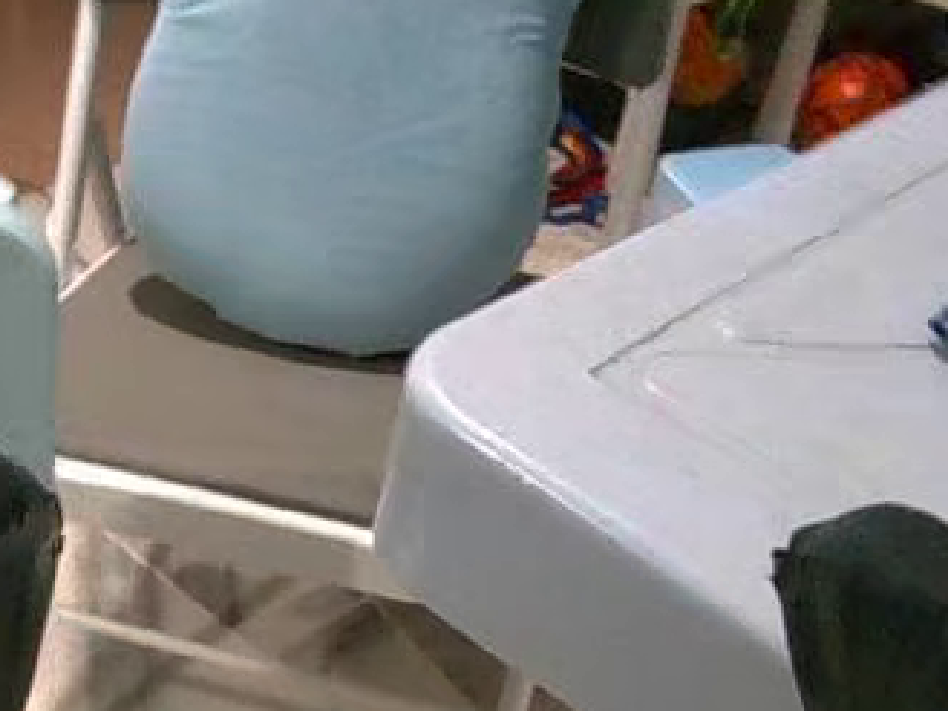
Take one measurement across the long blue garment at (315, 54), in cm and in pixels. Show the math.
Real size ~ 27.8 cm
Edge pixels: (156, 25), (555, 99)
Size in the image = sqrt((555 - 156)**2 + (99 - 25)**2) = 406 px
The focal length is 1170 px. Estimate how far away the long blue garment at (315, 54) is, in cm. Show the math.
Depth = focal length * real size / size in the image = 1170 * 27.8 / 406 = 80.1 cm
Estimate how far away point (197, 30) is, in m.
0.788
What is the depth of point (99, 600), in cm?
119.2
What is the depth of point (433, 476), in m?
0.216
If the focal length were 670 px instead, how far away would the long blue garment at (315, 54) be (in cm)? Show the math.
Depth = focal length * real size / size in the image = 670 * 27.8 / 406 = 45.9 cm
